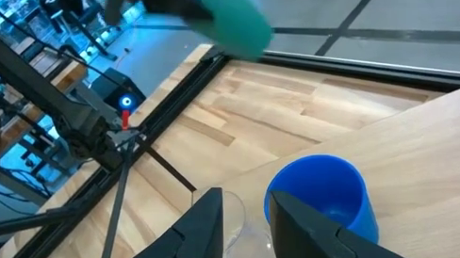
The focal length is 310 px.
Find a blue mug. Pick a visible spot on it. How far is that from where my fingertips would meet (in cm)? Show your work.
Where the fingertips would meet: at (254, 200), depth: about 10.9 cm
Blue mug: at (320, 197), depth: about 30.8 cm
Forward = object depth - fingertip depth = 30.8 - 10.9 = 19.9 cm
Right of the fingertips: about 8.6 cm
Down from the fingertips: about 3.1 cm
Straight-line distance = sqrt(forward^2 + right^2 + down^2) = sqrt(19.9^2 + 8.6^2 + 3.1^2) = 21.9 cm
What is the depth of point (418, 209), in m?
0.299
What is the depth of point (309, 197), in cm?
30.7
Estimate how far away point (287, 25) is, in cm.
240.1
